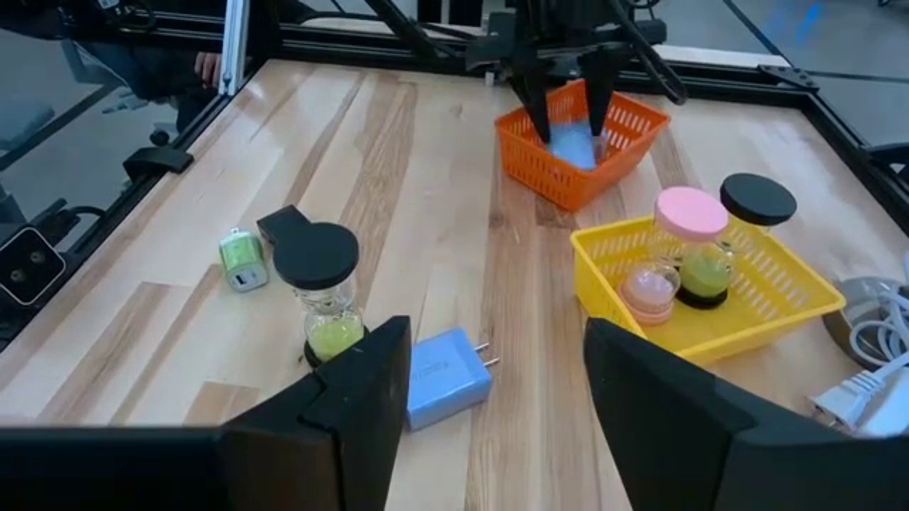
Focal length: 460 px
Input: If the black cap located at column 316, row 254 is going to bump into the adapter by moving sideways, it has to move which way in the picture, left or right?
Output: right
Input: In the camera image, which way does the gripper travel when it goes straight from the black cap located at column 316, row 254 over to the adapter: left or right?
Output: right
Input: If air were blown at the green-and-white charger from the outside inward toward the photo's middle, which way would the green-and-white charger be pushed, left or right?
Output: right
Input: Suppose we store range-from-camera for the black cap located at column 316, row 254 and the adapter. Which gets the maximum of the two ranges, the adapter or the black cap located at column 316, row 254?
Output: the adapter
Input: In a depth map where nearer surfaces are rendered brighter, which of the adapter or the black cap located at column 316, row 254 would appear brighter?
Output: the black cap
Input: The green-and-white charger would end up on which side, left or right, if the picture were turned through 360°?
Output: left
